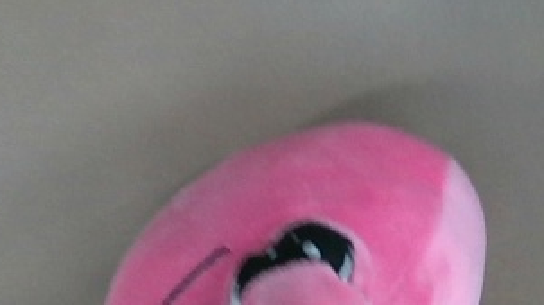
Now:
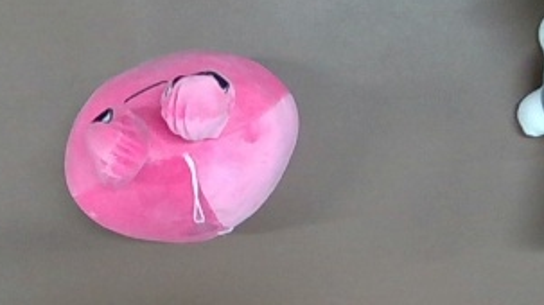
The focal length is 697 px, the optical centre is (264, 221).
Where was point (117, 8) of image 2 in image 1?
[113, 98]
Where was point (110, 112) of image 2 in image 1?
out of view
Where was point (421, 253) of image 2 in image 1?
out of view
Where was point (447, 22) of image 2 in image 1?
out of view
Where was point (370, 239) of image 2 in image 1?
out of view
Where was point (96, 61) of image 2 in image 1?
[112, 190]
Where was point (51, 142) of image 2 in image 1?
out of view
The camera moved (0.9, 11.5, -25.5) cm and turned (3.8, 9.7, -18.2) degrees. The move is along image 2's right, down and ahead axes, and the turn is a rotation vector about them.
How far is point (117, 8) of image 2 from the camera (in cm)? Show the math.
In image 1: (113, 98)
Lens distortion: small
With the camera's turn undone = (113, 98) rotated by (-3.8, -9.7, 18.2) degrees = (30, 79)
Disparity in x = 30 - 117 = -87 px
Pixels from centre = 30 - 264 = -234 px
Depth = (focal length * move right - pixels from centre * move ahead) / disparity = (697 * 0.9 - (-234) * (-25.5)) / (-87) = (627.3 - 5967) / (-87) = -5339.7 / (-87) = 61.4 cm
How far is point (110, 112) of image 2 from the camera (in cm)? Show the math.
In image 1: out of view, so can't triangulate
Estimated depth: about 46.1 cm
